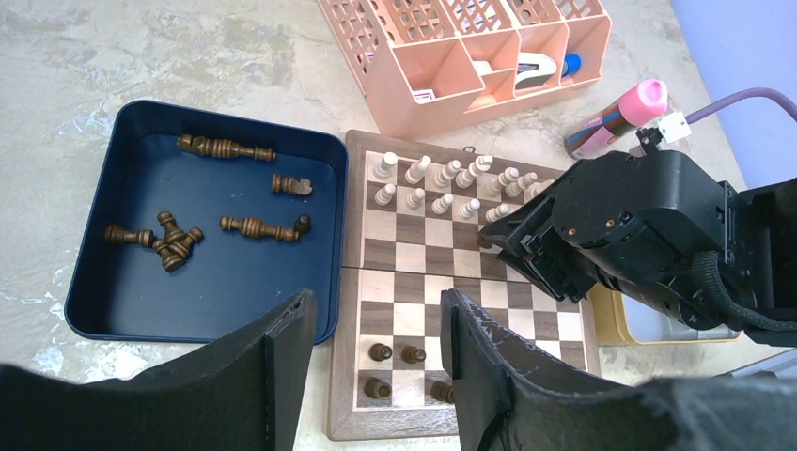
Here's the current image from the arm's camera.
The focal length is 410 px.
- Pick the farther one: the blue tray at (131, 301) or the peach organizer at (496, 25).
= peach organizer
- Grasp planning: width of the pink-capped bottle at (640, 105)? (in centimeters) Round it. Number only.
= 4
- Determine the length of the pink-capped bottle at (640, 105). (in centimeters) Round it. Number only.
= 13
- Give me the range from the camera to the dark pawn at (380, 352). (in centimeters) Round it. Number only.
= 34
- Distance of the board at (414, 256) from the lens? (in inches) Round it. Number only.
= 15
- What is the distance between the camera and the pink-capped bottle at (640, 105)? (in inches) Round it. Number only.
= 17
